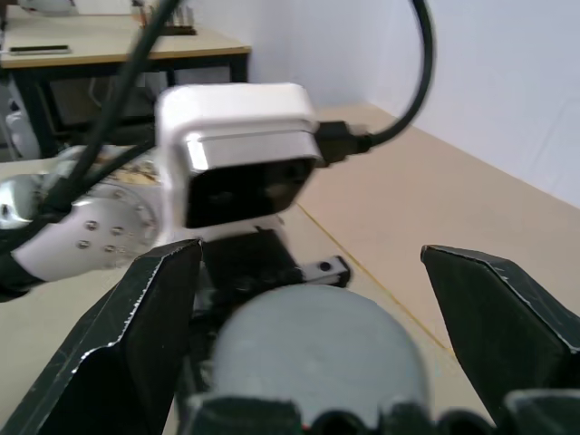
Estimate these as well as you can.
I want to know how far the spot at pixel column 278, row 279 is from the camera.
5.4in.
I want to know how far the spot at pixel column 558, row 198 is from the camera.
22.1in.
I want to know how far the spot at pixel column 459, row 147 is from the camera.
26.5in.
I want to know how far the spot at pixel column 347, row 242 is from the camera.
17.8in.
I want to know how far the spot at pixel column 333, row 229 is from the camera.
18.5in.
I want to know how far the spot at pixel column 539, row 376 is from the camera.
2.4in.
